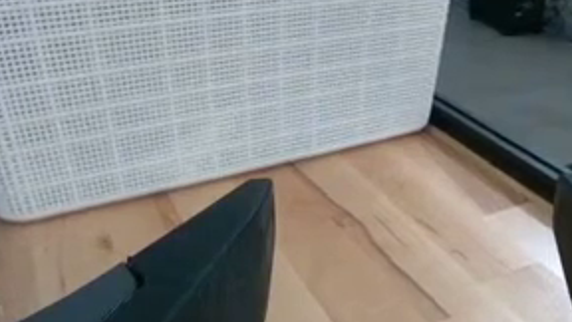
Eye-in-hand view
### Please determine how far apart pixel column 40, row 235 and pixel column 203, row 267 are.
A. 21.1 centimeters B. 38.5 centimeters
B

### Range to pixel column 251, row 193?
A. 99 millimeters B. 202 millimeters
A

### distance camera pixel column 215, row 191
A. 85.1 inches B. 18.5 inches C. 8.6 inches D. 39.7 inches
B

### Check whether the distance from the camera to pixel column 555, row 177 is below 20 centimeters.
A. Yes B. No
B

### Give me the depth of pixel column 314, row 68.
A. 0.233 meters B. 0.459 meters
B

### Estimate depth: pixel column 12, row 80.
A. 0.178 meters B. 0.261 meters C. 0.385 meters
C

